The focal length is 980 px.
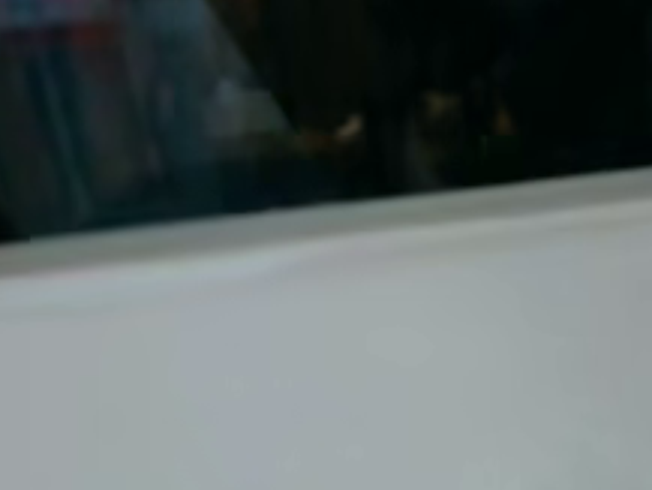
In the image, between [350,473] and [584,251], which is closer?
[584,251]

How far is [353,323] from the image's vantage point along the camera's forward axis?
2.165 ft

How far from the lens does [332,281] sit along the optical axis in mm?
653

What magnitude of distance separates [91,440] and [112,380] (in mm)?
48

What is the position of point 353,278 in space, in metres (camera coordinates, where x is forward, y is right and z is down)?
(0.651, 0.020, 0.022)

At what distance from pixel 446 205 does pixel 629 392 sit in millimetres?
183

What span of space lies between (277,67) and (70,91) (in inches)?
5.12

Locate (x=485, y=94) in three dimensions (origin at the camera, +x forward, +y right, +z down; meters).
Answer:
(0.654, 0.107, -0.100)

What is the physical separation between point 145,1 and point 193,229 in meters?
0.144

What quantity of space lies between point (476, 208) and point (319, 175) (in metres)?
0.107

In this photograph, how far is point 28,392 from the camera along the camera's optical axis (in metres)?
0.693

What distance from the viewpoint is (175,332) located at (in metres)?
0.672

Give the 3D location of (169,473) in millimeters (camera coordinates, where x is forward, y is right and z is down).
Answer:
(701, -103, 157)

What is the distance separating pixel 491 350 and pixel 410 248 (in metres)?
0.090

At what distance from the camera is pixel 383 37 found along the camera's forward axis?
651mm

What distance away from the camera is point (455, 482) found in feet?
2.254

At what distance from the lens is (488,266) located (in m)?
0.641

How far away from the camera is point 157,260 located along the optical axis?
0.668 m

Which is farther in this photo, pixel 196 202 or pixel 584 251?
pixel 196 202

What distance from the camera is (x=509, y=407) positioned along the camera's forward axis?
667 mm
